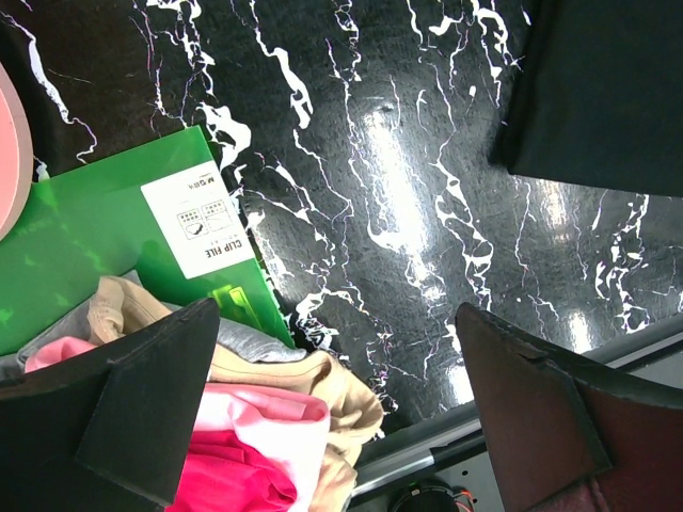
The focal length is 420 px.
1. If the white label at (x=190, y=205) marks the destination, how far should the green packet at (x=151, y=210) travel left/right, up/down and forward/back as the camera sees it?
Right: 2.7 cm, up: 0.3 cm and back: 0.0 cm
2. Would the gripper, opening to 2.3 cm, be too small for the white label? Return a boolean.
True
